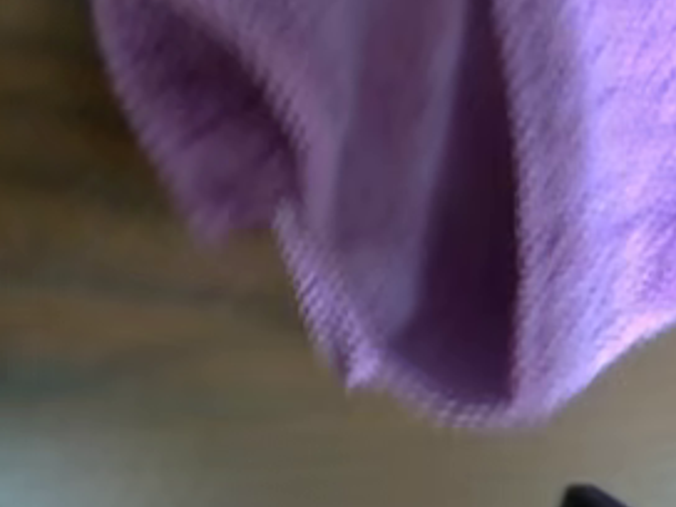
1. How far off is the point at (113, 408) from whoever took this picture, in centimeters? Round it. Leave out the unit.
14
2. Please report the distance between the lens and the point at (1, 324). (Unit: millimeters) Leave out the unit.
130
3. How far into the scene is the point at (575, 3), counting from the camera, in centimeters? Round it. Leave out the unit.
11
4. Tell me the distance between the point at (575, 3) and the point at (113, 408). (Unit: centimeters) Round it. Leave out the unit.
10
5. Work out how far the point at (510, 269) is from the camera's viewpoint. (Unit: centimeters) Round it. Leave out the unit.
12
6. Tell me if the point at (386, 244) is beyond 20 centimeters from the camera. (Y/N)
N
